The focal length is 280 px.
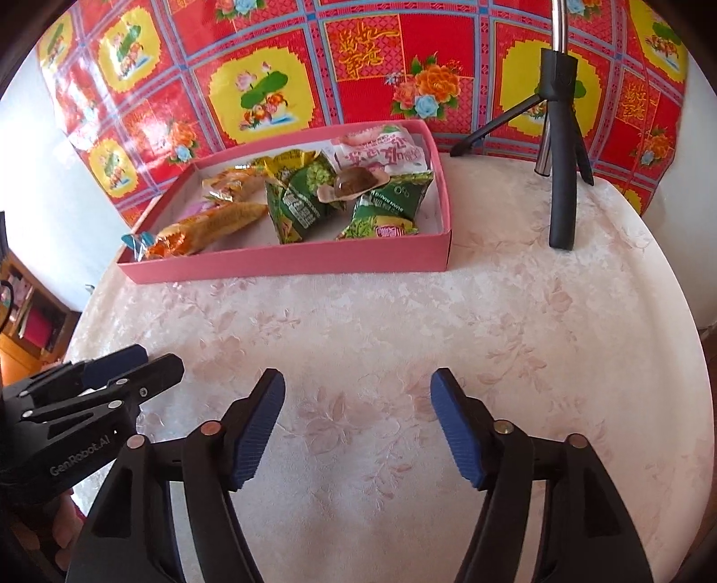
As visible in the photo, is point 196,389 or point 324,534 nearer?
point 324,534

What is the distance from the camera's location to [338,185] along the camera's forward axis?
0.16 m

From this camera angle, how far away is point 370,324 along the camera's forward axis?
0.487ft

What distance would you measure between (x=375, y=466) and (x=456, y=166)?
24.9 centimetres

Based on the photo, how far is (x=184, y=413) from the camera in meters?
0.13

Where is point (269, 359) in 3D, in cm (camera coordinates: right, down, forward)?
(-5.0, 3.3, 14.5)

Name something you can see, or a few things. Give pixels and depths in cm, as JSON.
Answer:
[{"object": "black tripod", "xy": [560, 148], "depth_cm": 13.4}, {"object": "pale floral tablecloth", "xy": [403, 314], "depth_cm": 14.9}, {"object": "shallow pink box", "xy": [287, 265], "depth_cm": 16.4}, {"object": "orange packet", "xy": [211, 229], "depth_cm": 16.6}, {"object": "brown sweet", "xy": [352, 182], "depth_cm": 16.1}, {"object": "pink-white packet", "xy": [381, 153], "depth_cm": 19.5}]

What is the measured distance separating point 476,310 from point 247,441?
0.422ft

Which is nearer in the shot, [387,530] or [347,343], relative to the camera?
[387,530]

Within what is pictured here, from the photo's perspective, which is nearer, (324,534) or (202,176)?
(324,534)

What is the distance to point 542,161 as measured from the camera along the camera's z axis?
177mm

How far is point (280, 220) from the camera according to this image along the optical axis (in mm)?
181

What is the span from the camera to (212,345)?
0.510 feet

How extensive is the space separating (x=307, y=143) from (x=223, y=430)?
277mm

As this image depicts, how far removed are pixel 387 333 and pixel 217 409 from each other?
10.5 centimetres

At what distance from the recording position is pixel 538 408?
0.11 meters

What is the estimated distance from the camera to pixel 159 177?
0.956 ft

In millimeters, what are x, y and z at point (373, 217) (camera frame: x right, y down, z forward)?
(8, -48, 155)
